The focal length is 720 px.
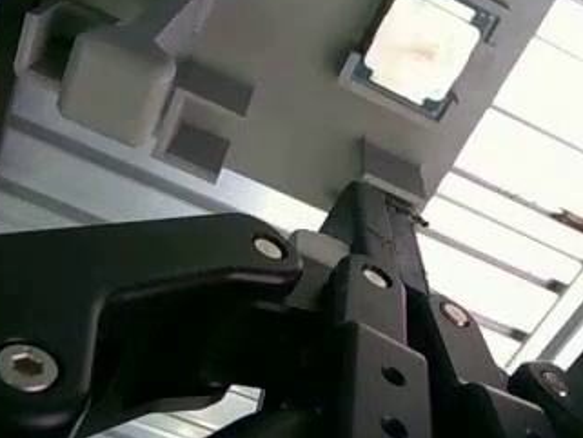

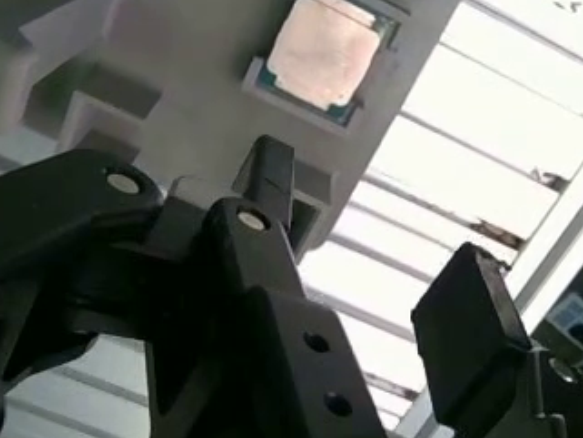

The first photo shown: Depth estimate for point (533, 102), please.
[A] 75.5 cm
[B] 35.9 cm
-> B
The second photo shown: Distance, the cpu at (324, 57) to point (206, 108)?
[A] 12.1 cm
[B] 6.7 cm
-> B
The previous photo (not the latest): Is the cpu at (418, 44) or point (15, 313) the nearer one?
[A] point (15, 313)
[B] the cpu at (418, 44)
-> A
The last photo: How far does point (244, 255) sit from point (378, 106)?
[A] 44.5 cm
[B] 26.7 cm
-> B
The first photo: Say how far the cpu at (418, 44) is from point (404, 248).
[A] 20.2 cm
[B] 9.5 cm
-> A
